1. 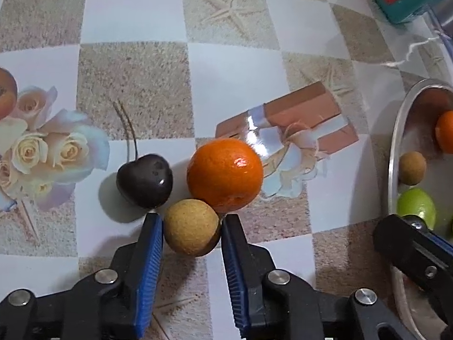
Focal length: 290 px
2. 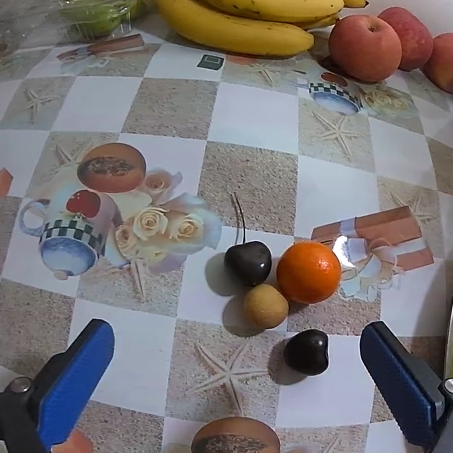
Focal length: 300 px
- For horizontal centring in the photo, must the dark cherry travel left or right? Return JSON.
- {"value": "left"}
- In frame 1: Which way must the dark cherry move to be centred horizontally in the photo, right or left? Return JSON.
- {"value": "right"}
